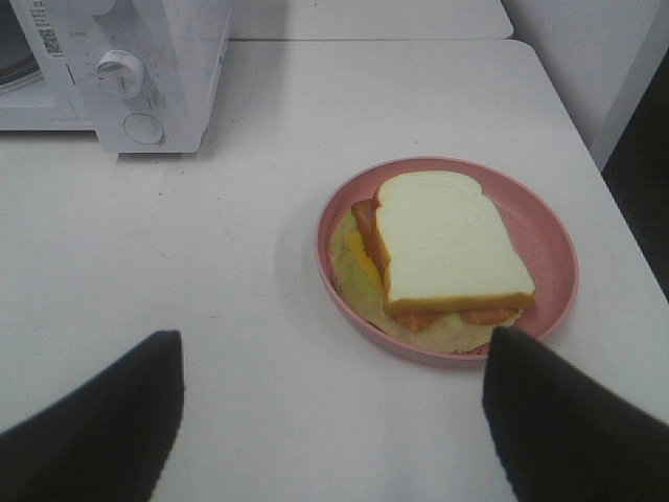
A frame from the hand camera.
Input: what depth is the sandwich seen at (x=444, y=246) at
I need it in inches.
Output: Looks like 15.7 in.
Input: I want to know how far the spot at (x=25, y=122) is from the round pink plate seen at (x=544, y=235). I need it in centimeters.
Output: approx 48.1 cm
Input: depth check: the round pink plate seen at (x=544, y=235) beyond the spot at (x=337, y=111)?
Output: No.
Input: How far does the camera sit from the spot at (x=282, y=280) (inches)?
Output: Somewhere near 17.2 in.
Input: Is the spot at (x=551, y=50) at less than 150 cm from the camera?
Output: Yes.
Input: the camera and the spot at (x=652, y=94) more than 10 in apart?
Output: Yes.
